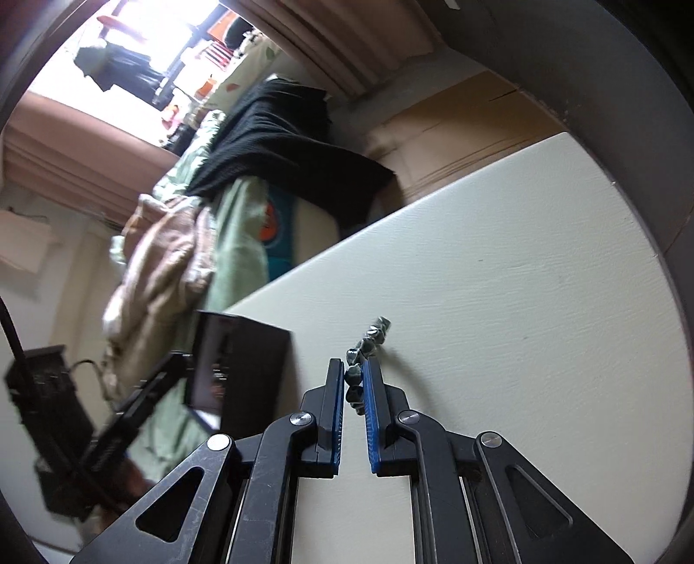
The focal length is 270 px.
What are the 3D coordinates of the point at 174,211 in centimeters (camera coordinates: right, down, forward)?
(-40.5, -19.9, 49.3)

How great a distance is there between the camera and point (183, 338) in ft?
1.413

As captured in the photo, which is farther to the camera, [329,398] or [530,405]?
[530,405]

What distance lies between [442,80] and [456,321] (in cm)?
124.6

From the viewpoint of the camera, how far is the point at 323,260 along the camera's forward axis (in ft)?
0.818

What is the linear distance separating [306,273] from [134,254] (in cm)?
67.8

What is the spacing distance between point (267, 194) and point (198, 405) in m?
0.496

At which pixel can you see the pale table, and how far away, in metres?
(520,282), 0.134 metres

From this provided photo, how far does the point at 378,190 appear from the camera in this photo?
0.854 meters

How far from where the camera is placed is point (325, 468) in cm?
6.4

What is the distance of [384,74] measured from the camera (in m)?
1.028

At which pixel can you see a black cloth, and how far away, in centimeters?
(286, 143), 59.7 centimeters

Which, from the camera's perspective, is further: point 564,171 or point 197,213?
point 197,213

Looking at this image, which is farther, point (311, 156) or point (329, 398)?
point (311, 156)

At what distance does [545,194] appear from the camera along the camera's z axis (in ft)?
0.432

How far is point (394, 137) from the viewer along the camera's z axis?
2.995 feet

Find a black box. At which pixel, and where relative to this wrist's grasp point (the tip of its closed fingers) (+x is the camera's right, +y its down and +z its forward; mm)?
[247,369], offset (-90, 24, 82)

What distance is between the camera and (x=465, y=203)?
171mm

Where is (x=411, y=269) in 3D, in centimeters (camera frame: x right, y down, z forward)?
(4.3, -2.1, 18.7)

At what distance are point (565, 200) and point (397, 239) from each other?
0.131 m
